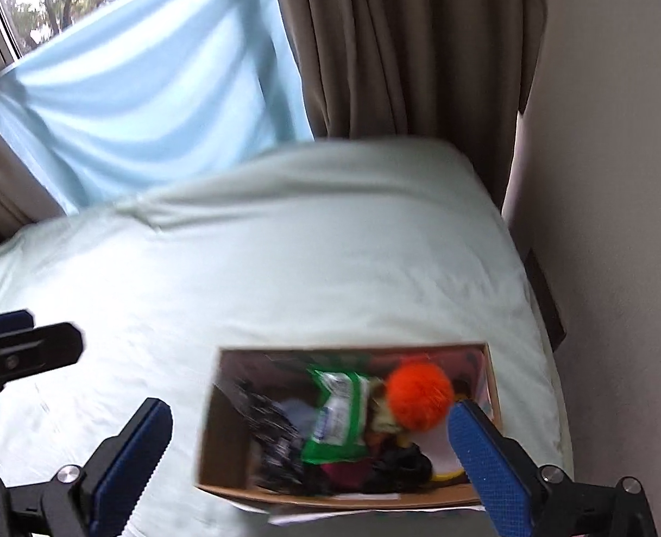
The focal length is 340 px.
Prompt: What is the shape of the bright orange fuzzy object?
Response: Round, like a ball

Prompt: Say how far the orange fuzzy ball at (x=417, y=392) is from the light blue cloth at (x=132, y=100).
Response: Between the orange fuzzy ball at (x=417, y=392) and the light blue cloth at (x=132, y=100), the distance is 1.094 m.

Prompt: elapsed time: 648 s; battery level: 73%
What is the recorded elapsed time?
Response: 648 seconds

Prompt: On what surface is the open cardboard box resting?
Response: The box is resting on a bed covered with a pale sheet.

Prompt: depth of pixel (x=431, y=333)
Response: From the lens, pixel (x=431, y=333) is about 0.433 m away.

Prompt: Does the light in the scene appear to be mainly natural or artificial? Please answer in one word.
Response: Natural

